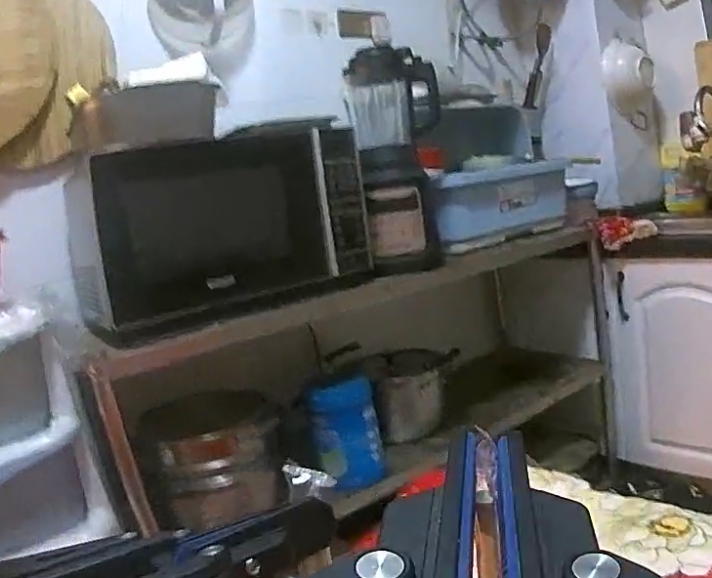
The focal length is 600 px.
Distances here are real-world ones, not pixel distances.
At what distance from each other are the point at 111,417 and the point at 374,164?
0.64m

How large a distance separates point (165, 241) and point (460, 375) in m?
0.94

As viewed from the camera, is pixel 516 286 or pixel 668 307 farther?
pixel 516 286

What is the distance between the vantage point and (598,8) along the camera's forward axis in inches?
61.43

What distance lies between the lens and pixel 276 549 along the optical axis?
0.550 ft

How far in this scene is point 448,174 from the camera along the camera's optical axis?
1.23 m

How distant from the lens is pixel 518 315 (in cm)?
168.3

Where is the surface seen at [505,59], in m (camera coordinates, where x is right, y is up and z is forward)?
(0.437, 0.715, 1.717)

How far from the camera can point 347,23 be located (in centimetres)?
143.2

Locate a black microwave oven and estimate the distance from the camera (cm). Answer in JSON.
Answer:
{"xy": [220, 227], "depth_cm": 91.7}

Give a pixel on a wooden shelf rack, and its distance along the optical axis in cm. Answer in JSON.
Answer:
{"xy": [342, 294], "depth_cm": 101.1}

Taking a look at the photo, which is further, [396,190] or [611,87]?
[611,87]

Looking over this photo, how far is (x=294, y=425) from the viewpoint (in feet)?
3.75

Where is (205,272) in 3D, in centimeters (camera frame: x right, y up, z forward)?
(-23.4, 2.5, 90.8)

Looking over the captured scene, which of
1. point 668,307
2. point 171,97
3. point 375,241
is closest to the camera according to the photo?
point 171,97

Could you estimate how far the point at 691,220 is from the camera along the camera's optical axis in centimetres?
141.4

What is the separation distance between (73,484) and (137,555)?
0.80 metres

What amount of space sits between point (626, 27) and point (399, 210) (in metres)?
1.15

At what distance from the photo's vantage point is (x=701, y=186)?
151.7 cm
